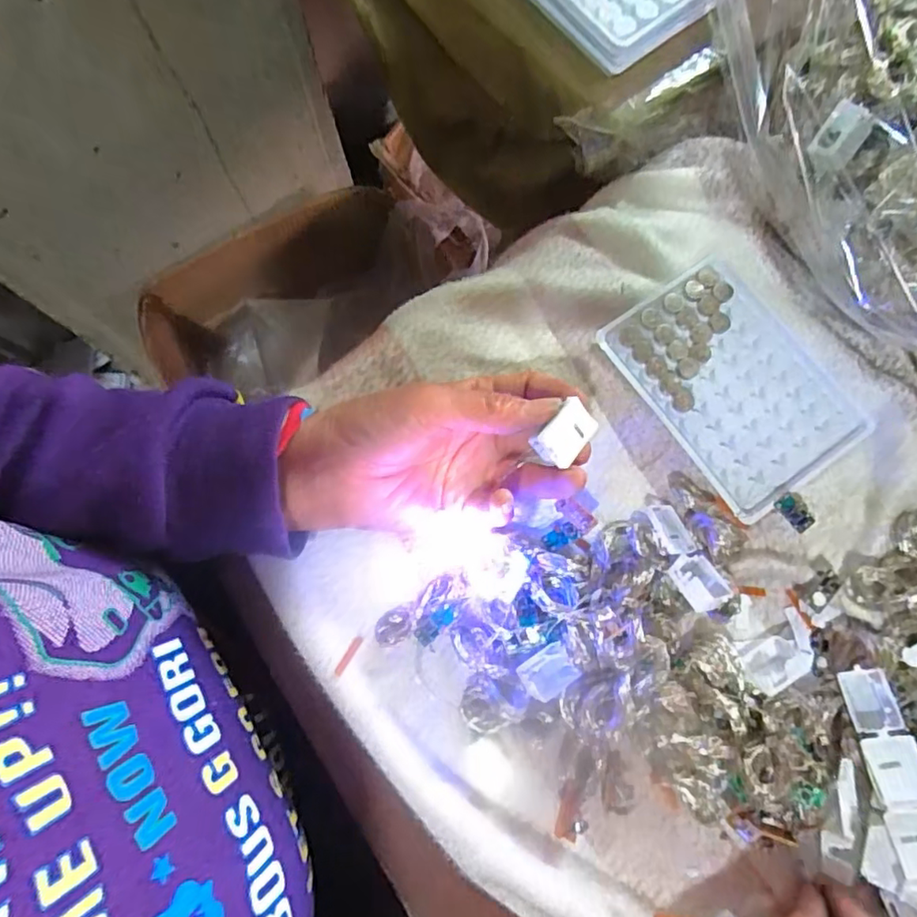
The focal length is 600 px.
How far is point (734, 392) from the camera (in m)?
0.328
